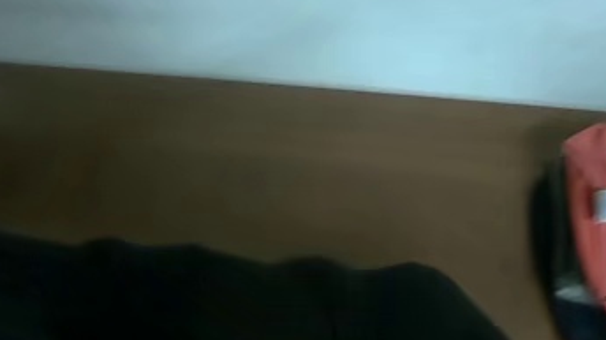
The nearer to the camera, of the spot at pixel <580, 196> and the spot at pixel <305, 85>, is the spot at pixel <580, 196>.
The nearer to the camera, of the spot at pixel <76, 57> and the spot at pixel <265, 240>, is the spot at pixel <265, 240>.
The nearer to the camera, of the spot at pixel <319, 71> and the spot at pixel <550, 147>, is the spot at pixel <550, 147>.
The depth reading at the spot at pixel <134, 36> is 96.0 cm.
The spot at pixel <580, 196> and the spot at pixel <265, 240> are 39.1 cm apart.
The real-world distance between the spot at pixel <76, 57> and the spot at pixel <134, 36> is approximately 15.6 cm.
